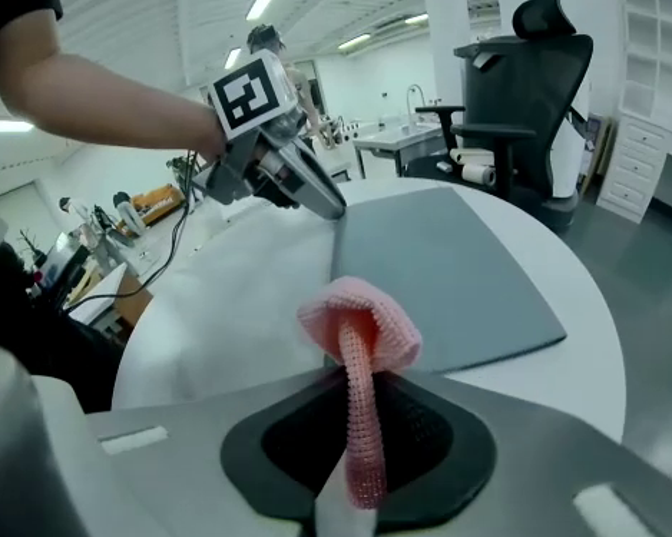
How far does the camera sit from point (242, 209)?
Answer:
It's 95.6 cm away.
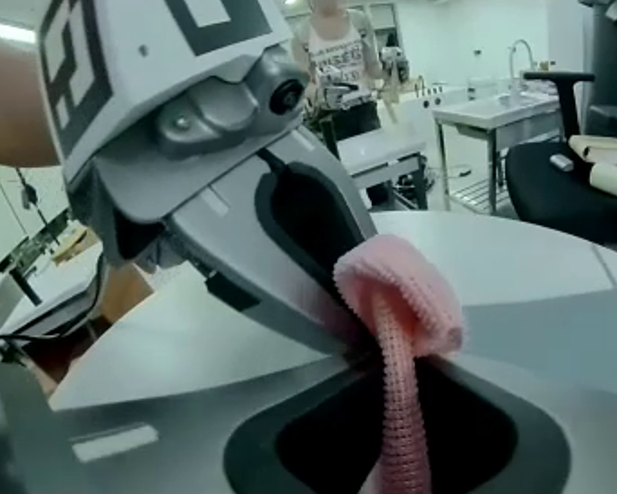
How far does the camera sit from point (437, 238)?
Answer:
It's 19.2 cm away.
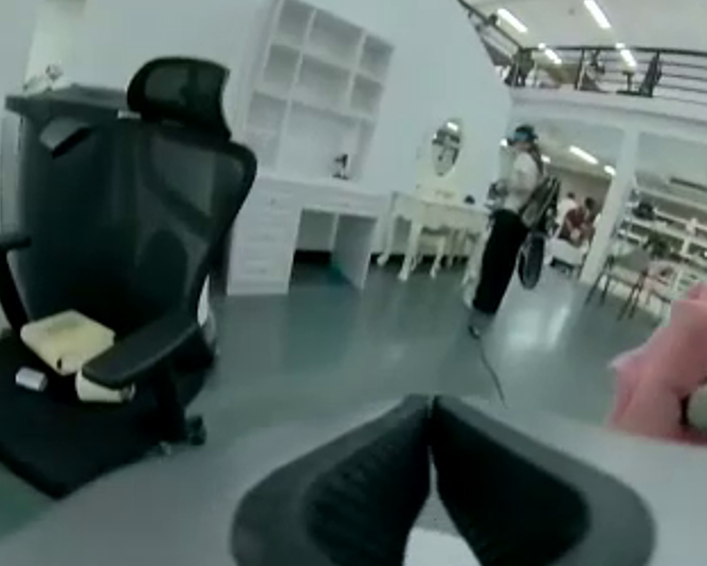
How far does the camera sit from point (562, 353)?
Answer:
It's 244.3 cm away.
